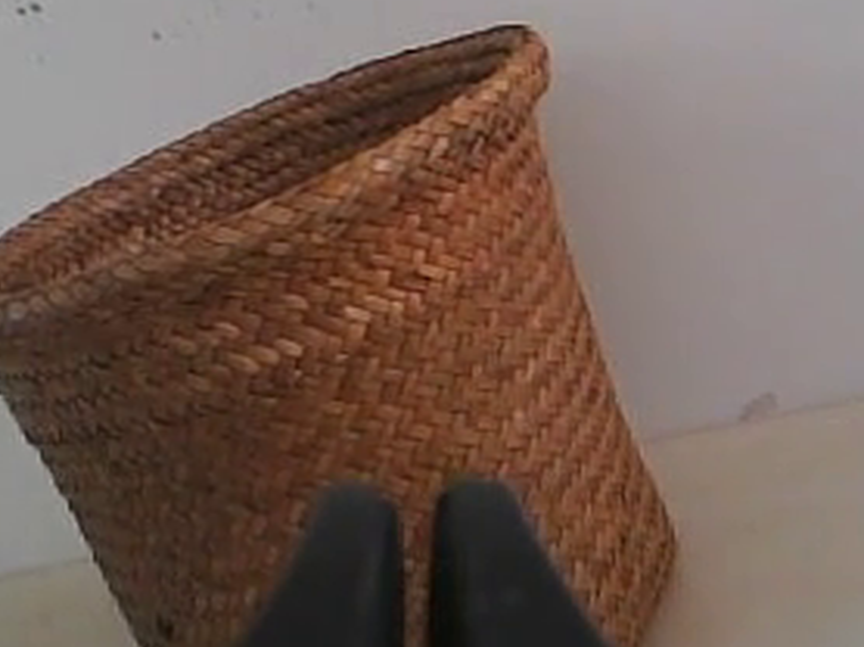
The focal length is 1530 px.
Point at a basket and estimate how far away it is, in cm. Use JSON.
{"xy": [334, 346], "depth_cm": 50.5}
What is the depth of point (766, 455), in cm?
72.8
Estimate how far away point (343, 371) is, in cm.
50.9
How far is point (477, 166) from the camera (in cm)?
52.7
